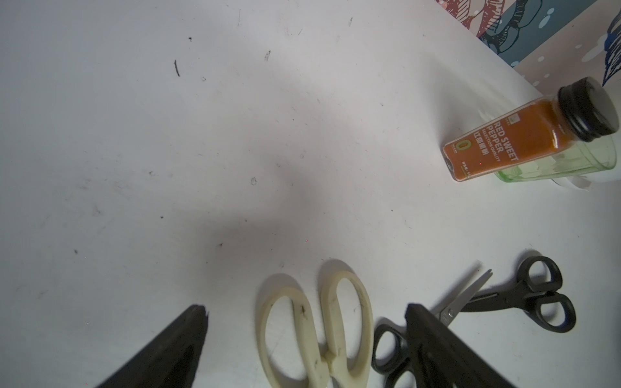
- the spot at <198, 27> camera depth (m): 0.178
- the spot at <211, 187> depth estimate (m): 0.152
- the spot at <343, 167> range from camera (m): 0.194
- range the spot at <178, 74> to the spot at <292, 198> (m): 0.122
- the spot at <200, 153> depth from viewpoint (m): 0.155
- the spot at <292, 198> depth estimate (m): 0.171
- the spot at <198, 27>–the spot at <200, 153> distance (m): 0.104
